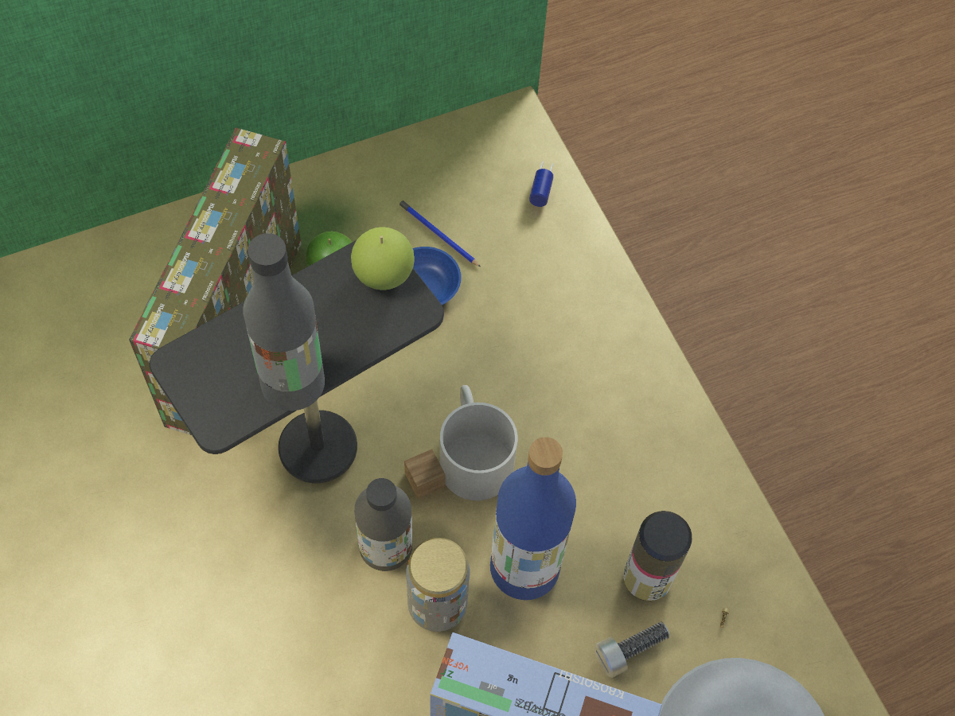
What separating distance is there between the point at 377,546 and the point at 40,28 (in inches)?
24.51

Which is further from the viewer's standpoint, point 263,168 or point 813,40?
point 813,40

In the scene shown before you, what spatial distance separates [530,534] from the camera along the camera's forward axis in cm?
128.2

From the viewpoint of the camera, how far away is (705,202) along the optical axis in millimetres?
2839

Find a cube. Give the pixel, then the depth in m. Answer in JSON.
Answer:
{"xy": [424, 473], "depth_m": 1.477}

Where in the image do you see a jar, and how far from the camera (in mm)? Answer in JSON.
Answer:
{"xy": [438, 584], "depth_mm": 1324}

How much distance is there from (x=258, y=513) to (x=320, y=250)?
0.32 metres

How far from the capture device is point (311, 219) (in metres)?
1.67

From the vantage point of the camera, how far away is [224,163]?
4.770 ft

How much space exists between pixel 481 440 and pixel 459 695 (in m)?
0.45

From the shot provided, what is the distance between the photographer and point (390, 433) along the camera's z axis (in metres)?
1.54

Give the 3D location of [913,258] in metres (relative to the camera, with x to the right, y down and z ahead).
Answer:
(0.898, -0.206, 2.789)

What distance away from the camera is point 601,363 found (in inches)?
62.49

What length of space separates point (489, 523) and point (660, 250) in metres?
1.40

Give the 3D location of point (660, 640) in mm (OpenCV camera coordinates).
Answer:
(190, 294, 1410)

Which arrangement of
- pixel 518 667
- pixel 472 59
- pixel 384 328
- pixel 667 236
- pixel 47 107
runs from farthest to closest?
pixel 667 236
pixel 472 59
pixel 47 107
pixel 384 328
pixel 518 667

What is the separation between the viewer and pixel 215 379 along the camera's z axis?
1273 mm

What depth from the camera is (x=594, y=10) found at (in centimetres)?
308.0

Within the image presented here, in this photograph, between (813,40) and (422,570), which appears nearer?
(422,570)
